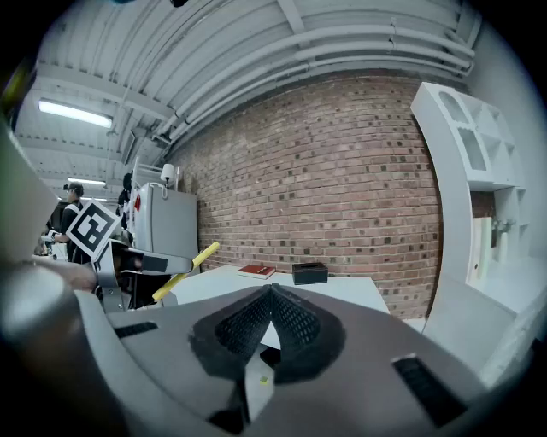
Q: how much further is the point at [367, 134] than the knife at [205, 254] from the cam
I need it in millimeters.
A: 467
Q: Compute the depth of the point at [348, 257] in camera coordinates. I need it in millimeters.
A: 741
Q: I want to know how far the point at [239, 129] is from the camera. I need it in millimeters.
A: 1147
